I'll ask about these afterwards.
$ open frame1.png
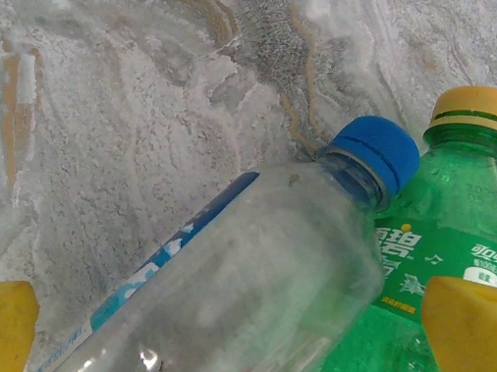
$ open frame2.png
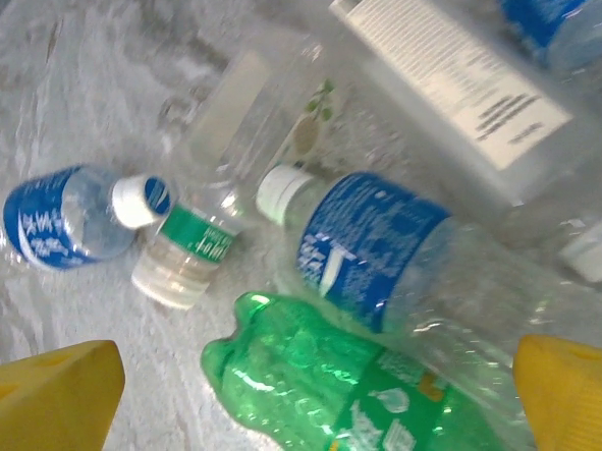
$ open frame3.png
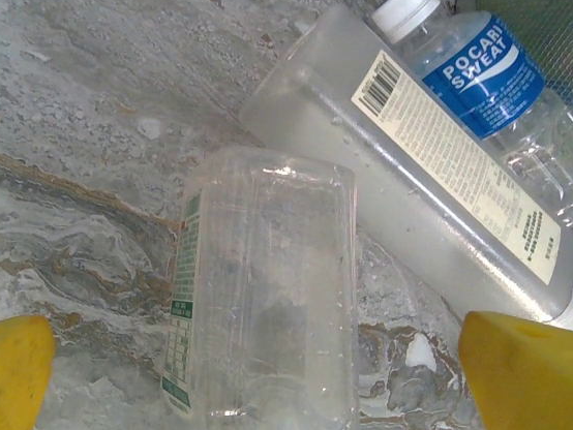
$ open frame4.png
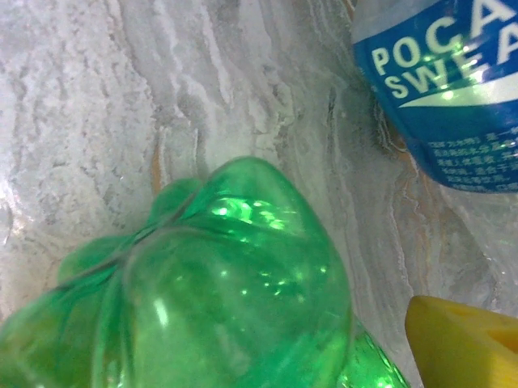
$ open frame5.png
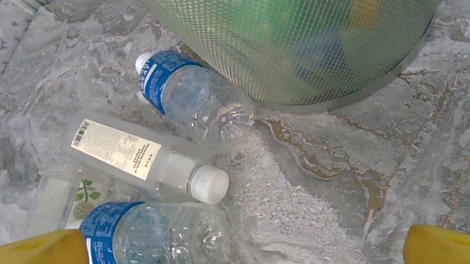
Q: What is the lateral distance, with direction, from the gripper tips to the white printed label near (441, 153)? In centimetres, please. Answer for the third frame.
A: 7.8 centimetres right.
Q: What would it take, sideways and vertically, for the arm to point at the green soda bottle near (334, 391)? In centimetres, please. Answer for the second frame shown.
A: Correction is 0.6 centimetres right and 5.4 centimetres down.
